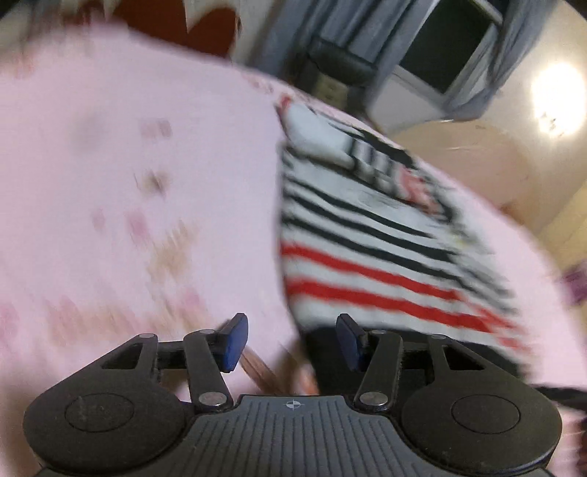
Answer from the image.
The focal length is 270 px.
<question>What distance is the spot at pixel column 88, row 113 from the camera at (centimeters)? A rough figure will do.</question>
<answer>21 cm</answer>
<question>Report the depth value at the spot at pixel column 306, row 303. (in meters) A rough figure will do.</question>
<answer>0.20 m</answer>
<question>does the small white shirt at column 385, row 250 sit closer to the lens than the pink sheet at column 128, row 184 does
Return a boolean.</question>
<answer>False</answer>
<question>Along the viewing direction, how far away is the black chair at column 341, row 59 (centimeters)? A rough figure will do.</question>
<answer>118 cm</answer>
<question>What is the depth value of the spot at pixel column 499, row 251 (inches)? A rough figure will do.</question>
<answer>21 in</answer>
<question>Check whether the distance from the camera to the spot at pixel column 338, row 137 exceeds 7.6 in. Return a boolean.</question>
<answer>True</answer>
